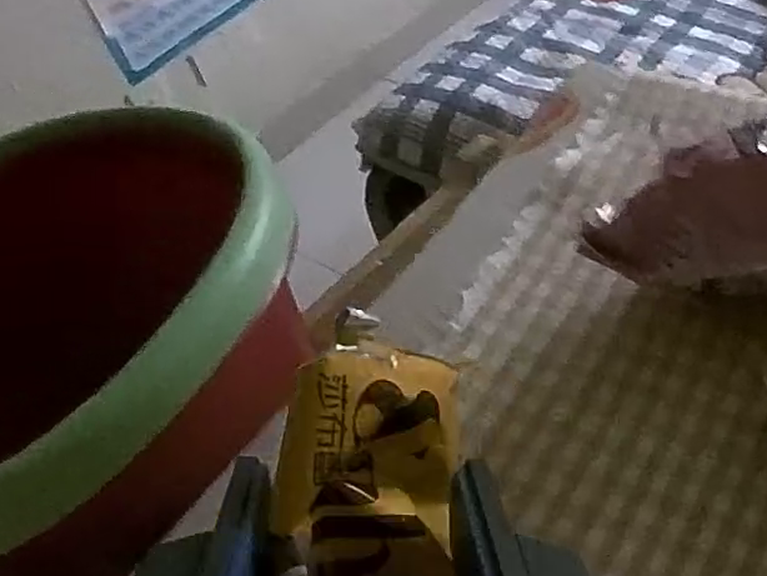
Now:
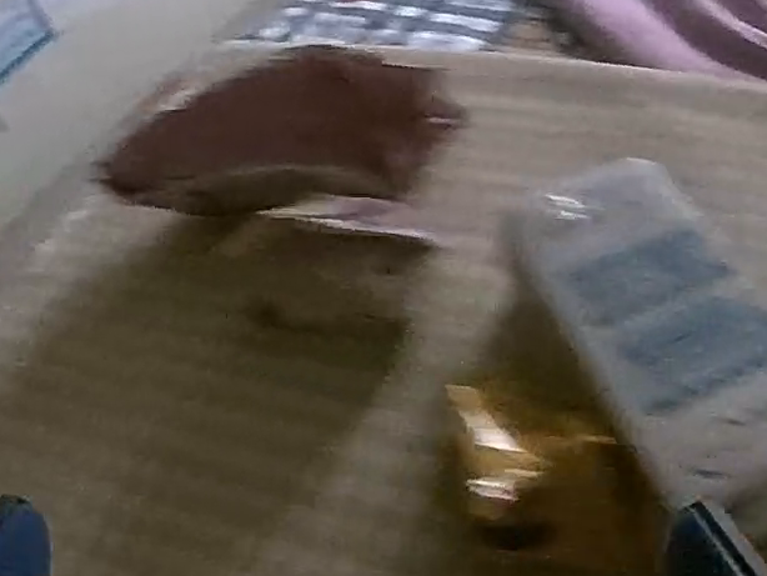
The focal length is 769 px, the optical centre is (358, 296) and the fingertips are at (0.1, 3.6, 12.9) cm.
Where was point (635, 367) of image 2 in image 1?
out of view
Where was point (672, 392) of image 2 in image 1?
out of view
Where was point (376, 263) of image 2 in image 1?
out of view
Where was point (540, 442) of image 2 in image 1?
out of view
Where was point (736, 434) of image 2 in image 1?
out of view
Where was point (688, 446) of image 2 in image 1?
out of view
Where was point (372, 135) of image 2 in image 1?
out of view
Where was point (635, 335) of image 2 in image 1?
out of view
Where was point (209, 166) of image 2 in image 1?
[720, 252]
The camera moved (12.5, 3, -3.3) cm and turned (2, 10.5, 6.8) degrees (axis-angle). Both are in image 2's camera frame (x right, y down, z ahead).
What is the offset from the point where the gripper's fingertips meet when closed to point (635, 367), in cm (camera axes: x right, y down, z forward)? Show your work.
Same point in image 1: out of view, so can't triangulate
Depth by eye ≈ 16.9 cm
Right of the camera ≈ 6.4 cm
Down from the camera ≈ 1.7 cm
From the fingertips = (right, down, depth) - fingertips = (6.4, 1.7, 16.9) - (0.1, 3.6, 12.9) = (6.3, -1.9, 4.0) cm
Between the fingers? no
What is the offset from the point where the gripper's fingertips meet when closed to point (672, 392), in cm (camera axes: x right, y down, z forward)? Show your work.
Same point in image 1: out of view, so can't triangulate
Depth by eye ≈ 16.2 cm
Right of the camera ≈ 7.1 cm
Down from the camera ≈ 2.2 cm
From the fingertips = (right, down, depth) - fingertips = (7.1, 2.2, 16.2) - (0.1, 3.6, 12.9) = (7.0, -1.4, 3.3) cm
Between the fingers? no
